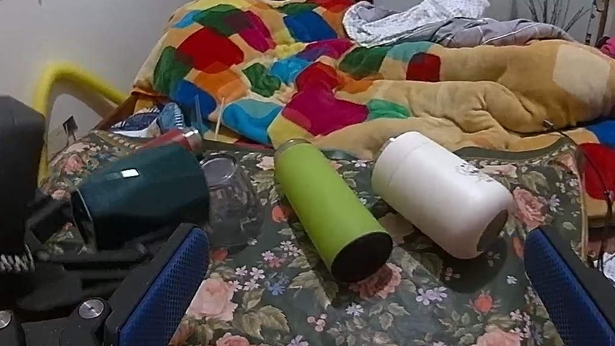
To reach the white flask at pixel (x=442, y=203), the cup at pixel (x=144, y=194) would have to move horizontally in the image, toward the right.
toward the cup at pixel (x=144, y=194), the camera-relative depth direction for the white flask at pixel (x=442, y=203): closer
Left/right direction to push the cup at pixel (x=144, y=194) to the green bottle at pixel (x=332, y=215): right.
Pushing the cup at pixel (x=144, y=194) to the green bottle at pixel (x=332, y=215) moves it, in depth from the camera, farther
